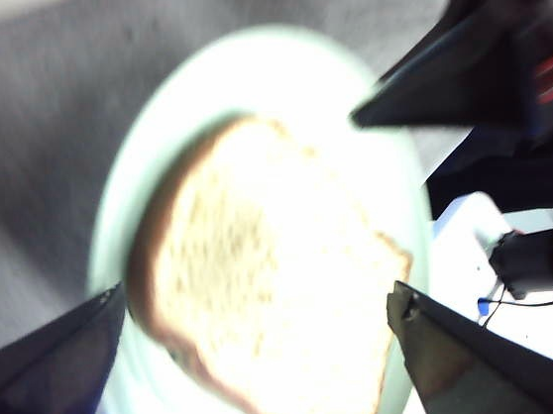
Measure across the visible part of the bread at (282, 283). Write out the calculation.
Actual span ≈ 10.7 cm
Edges: (212, 390), (347, 187)
Span in the image = √((347 − 212)² + (390 − 187)²) = 244 px
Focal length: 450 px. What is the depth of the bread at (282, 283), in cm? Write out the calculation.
Depth = focal length × actual span ÷ span in the image = 450 × 10.7 ÷ 244 = 19.7 cm
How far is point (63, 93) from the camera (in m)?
0.308
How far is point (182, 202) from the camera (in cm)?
17.5
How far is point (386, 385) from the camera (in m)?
0.262
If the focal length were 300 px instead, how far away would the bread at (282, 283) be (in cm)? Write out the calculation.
Depth = focal length × actual span ÷ span in the image = 300 × 10.7 ÷ 244 = 13.2 cm
